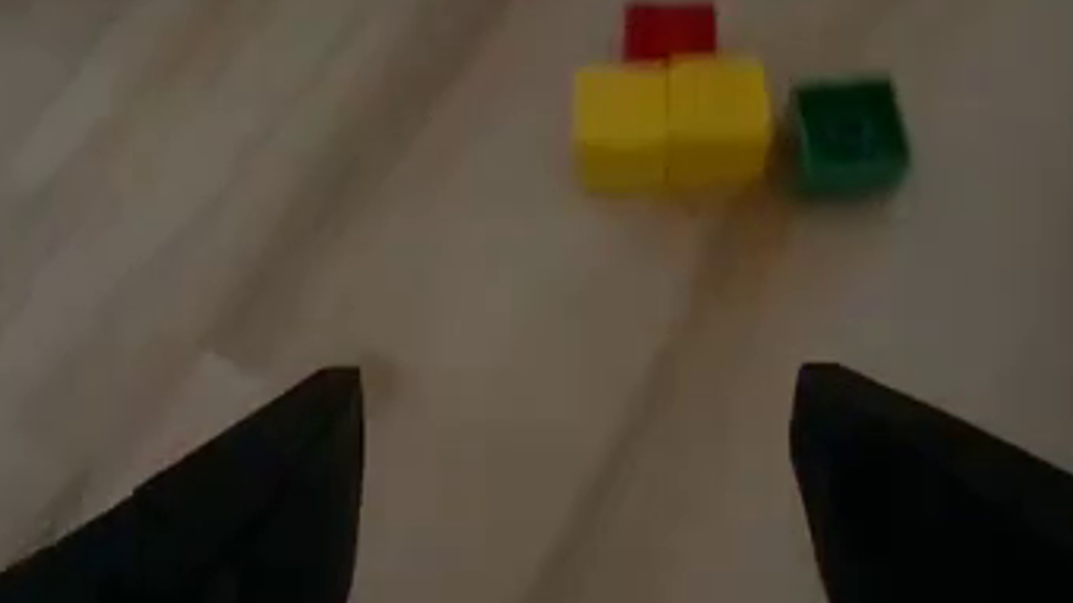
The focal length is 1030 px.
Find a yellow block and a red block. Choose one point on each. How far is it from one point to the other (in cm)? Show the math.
Yellow block: pixel (623, 89), depth ≈ 32.9 cm
Red block: pixel (670, 26), depth ≈ 35.0 cm
Difference across the image ≈ 3.1 cm
Depth difference = 35.0 - 32.9 = 2.1 cm
Distance = √(difference across the image² + depth difference²) = √(3.1² + 2.1²) = 3.7 cm
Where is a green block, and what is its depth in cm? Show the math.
Location: (853, 156)
Edges: (844, 82), (858, 198)
Apparent size = √((858 - 844)² + (198 - 82)²) = 117 px
Physical size ≈ 3.8 cm
Distance from the camera = focal length × physical size / apparent size = 1030 × 3.8 / 117 = 33.5 cm
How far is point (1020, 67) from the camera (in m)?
0.349
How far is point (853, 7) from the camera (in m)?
0.369
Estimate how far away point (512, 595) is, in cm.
29.3
